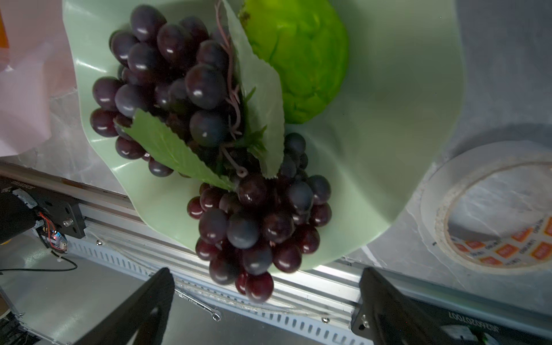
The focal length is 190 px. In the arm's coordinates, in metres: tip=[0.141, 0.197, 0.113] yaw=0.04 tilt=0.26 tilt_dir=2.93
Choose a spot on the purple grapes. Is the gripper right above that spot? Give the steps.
Purple grapes: at (244, 220)
Where the gripper would land: (278, 253)
Error right in the image ≈ -0.017 m
Error up in the image ≈ 0.021 m
Image right, in the arm's axes = (cos(yaw), sin(yaw)) = (cos(0.04), sin(0.04)) = (0.999, 0.040)
Image up, in the arm's axes = (-sin(yaw), cos(yaw)) = (-0.040, 0.999)
Move = error right * image right + error up * image up = -0.017 * (0.999, 0.040) + 0.021 * (-0.040, 0.999) = (-0.018, 0.020) m
New position = tip + move = (0.141, 0.197) + (-0.018, 0.020) = (0.123, 0.217) m
Distance to move = sqrt((-0.018)^2 + 0.020^2) = 0.027 m
Lined up (within 0.02 m)? 0.027 >= 0.02, so no
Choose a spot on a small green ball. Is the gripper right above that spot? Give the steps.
Small green ball: at (301, 57)
Where the gripper would land: (278, 253)
Error right in the image ≈ 0.004 m
Error up in the image ≈ 0.093 m
Image right, in the arm's axes = (cos(yaw), sin(yaw)) = (cos(0.04), sin(0.04)) = (0.999, 0.040)
Image up, in the arm's axes = (-sin(yaw), cos(yaw)) = (-0.040, 0.999)
Move = error right * image right + error up * image up = 0.004 * (0.999, 0.040) + 0.093 * (-0.040, 0.999) = (0.000, 0.093) m
New position = tip + move = (0.141, 0.197) + (0.000, 0.093) = (0.141, 0.290) m
Distance to move = sqrt(0.000^2 + 0.093^2) = 0.093 m
Lined up (within 0.02 m)? 0.093 >= 0.02, so no
